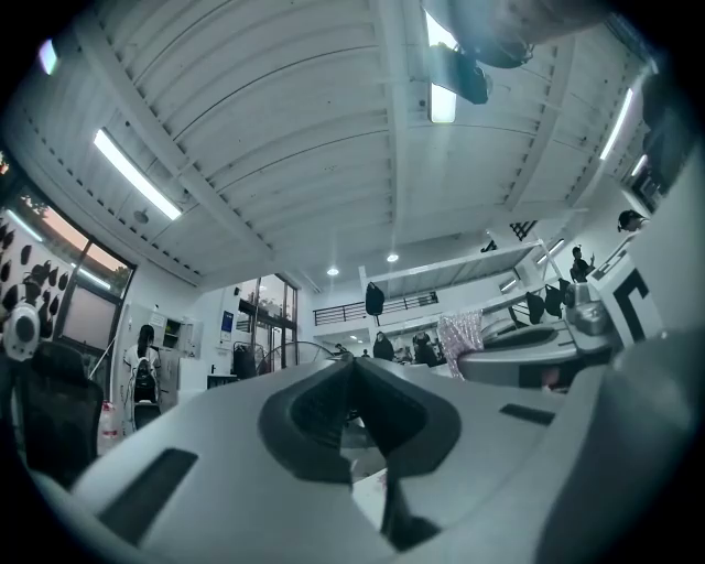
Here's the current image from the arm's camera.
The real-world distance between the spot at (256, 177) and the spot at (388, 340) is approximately 188.4 centimeters.
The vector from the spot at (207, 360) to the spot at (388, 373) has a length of 375.5 centimeters.
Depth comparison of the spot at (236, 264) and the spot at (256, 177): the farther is the spot at (236, 264).
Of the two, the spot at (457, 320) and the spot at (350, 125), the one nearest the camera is the spot at (457, 320).
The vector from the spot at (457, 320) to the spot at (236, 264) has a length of 311.4 centimeters.
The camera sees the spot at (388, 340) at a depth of 110.2 centimeters.
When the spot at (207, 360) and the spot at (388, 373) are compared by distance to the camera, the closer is the spot at (388, 373).
